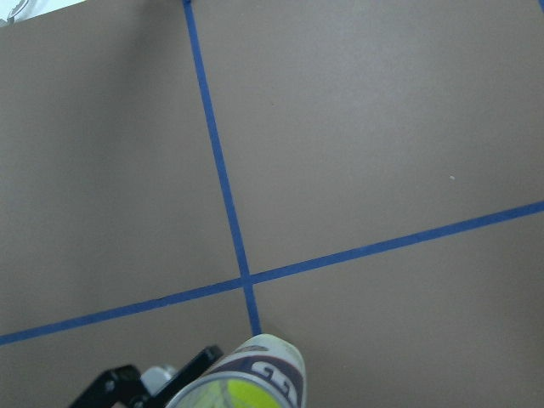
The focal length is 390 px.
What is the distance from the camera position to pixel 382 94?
0.440 m

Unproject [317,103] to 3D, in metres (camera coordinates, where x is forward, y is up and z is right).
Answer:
(0.448, 0.113, 0.052)

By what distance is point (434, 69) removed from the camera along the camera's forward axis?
43.9cm

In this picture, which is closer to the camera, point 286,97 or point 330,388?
point 330,388

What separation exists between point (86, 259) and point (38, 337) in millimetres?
97

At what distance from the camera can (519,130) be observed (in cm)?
41.4

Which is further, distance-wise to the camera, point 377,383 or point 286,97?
point 286,97

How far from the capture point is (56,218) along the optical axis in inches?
17.92

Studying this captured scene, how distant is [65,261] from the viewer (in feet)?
1.453

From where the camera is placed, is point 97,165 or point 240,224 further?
point 97,165

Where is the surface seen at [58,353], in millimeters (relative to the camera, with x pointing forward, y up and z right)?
(422, -163, -231)

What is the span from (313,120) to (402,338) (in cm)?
24.8

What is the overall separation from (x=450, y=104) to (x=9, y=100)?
53.3 centimetres

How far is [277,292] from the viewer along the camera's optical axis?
0.408 metres

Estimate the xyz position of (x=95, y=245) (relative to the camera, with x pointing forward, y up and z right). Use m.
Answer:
(0.443, -0.048, -0.199)

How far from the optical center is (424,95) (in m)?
0.434

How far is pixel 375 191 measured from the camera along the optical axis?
0.418 meters

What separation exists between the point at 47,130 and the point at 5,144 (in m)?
0.056

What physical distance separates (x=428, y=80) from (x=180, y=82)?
0.944ft

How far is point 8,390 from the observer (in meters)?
0.419

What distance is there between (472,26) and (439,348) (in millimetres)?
354
